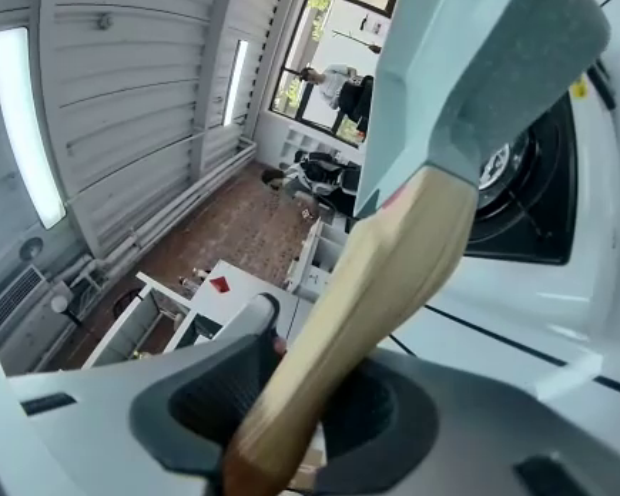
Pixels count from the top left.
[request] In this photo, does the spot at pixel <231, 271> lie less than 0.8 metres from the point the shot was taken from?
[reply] nope
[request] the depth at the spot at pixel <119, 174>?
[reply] 1.67 metres
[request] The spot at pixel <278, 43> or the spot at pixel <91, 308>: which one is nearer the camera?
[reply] the spot at pixel <91, 308>
